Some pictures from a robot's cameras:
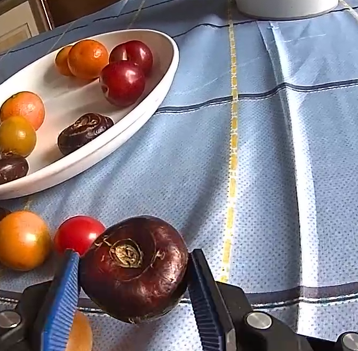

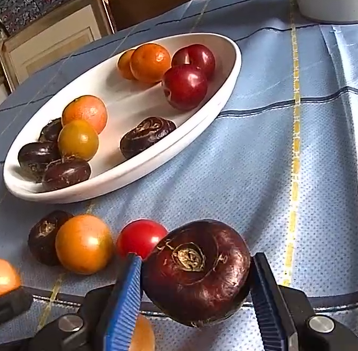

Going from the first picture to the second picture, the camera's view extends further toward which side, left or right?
left
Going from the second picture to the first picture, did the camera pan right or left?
right
